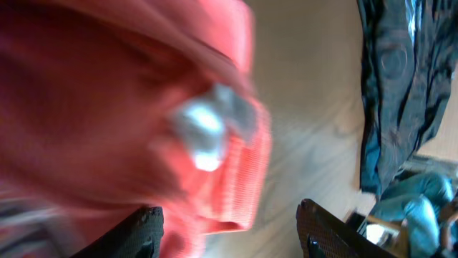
Which way is the coral cloth @ (107, 60), left or right of the gripper jaws?
Answer:
left
State the up/down offset of the coral cloth @ (107, 60) from the gripper's pointing line in the gripper frame.
Answer:
up 0.049 m
